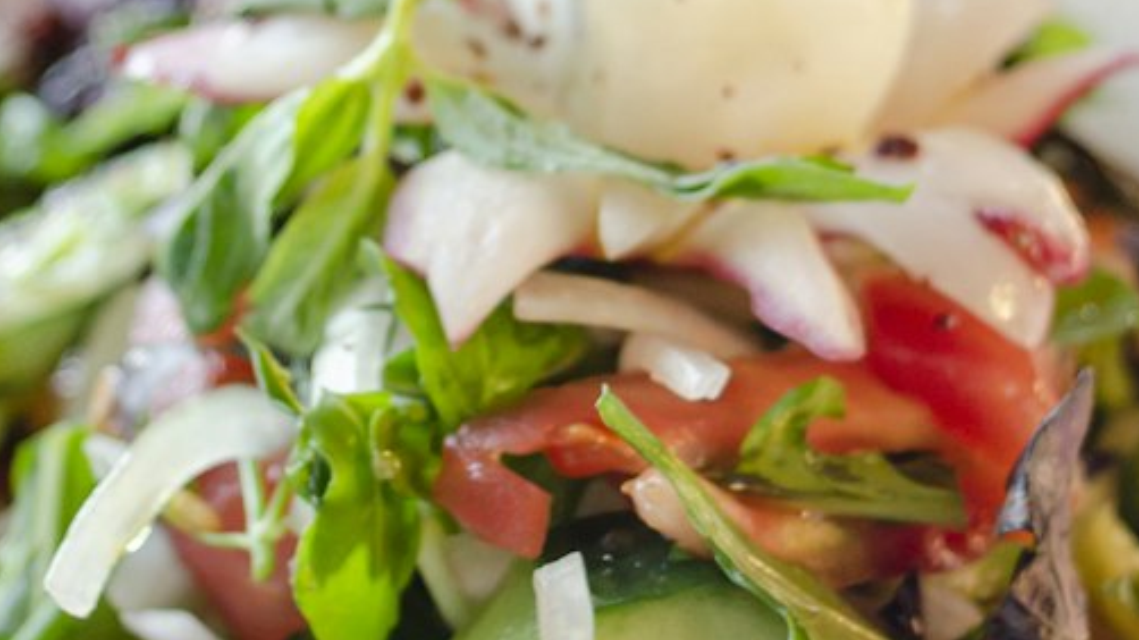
What is the maximum extent of the diced tomato at (665, 420)? A rough figure will do.
Answer:
5cm
Give the depth of the diced tomato at (665, 420) relative to the camera. A rough figure will do.
Answer:
32cm
